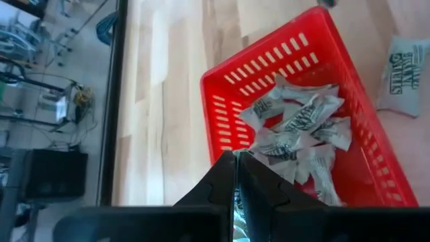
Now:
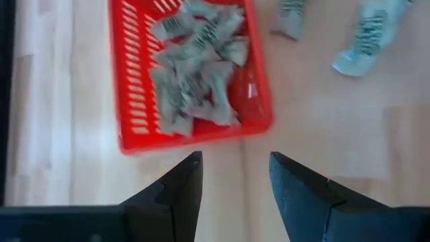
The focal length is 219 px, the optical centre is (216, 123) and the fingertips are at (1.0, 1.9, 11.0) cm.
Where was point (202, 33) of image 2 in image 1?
[296, 119]
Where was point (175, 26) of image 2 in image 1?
[263, 111]
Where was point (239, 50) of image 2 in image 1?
[340, 133]
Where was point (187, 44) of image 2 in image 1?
[279, 130]
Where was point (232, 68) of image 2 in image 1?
[335, 153]
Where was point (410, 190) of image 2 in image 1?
out of view
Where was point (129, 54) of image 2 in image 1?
[221, 144]
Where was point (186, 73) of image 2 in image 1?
[281, 162]
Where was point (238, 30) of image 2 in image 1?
[336, 112]
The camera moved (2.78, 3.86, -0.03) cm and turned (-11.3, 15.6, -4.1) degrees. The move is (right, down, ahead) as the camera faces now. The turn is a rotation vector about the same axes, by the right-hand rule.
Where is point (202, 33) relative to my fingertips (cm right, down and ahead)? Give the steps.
In image 1: (296, 119)
Lens distortion: small
Corrected for the turn = (296, 119) rotated by (11.3, -15.6, 4.1) degrees = (236, 80)
Parallax in y = 80 - 33 = 47 px
Pixels from centre = 80 - 123 = -43 px
Depth = (focal length * move down - pixels from centre * move ahead) / parallax = (219 * 3.86 - (-43) * (-0.03)) / 47 = (845.34 - 1.29) / 47 = 844.05 / 47 = 18.0 cm
Right of the camera = (x - centre x) * depth / focal length = (202 - 216) * 18.0 / 219 = -1.2 cm
Down from the camera = (y - centre y) * depth / focal length = (33 - 123) * 18.0 / 219 = -7.4 cm
Offset = (right, down, depth) - fingertips = (-1.2, -7.4, 18.0) - (1.0, 1.9, 11.0) = (-2.2, -9.3, 7.0) cm
Is that point where the fingertips would close? no
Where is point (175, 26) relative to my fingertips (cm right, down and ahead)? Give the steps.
In image 1: (263, 111)
Lens distortion: small
Corrected for the turn = (263, 111) rotated by (11.3, -15.6, 4.1) degrees = (205, 68)
Parallax in y = 68 - 26 = 42 px
Pixels from centre = 68 - 123 = -55 px
Depth = (focal length * move down - pixels from centre * move ahead) / parallax = (219 * 3.86 - (-55) * (-0.03)) / 42 = (845.34 - 1.65) / 42 = 843.69 / 42 = 20.1 cm
Right of the camera: about -3.9 cm
Down from the camera: about -9.0 cm
Offset = (right, down, depth) - fingertips = (-3.9, -9.0, 20.1) - (1.0, 1.9, 11.0) = (-4.9, -10.9, 9.1) cm
Is that point where the fingertips would close? no
